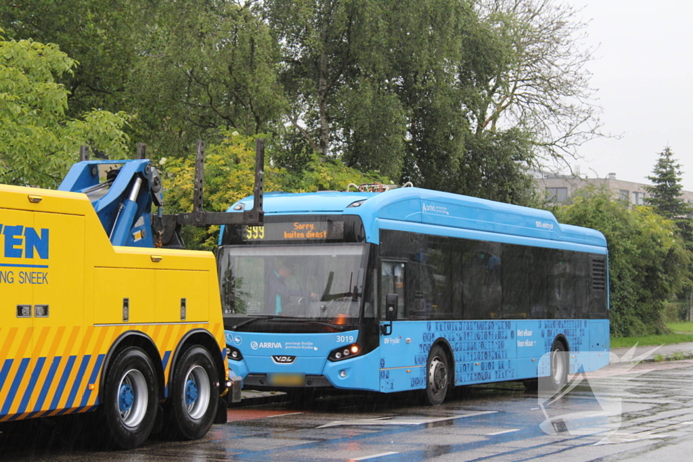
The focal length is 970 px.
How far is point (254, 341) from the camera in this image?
13.7 m

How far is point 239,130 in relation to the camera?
25672mm

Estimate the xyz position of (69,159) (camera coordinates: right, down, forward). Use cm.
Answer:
(-451, -117, 1576)

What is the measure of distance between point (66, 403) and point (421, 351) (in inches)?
275

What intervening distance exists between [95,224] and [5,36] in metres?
23.7

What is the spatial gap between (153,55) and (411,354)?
16.9 m

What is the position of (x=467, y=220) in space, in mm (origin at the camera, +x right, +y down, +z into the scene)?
(1995, -179, 16000)

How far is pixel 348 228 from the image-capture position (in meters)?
13.6

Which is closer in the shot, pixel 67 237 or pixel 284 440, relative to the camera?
pixel 67 237

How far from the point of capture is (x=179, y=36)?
26.7 meters

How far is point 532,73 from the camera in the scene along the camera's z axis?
137 feet

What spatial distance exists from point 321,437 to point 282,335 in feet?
9.47

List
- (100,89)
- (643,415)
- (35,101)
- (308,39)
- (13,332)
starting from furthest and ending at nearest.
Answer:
(100,89) > (308,39) > (35,101) > (643,415) > (13,332)

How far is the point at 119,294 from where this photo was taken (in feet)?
29.9

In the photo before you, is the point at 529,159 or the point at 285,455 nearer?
the point at 285,455

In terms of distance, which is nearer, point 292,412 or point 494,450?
point 494,450

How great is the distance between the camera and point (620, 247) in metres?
34.7

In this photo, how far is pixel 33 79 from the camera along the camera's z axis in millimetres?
17328

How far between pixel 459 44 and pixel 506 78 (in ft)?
30.4

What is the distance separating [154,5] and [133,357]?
2466 cm

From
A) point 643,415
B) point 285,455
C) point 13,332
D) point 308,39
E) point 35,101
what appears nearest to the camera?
point 13,332

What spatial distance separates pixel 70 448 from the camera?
9609 mm

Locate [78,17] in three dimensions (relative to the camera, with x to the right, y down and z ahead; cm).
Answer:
(-907, -723, 3284)
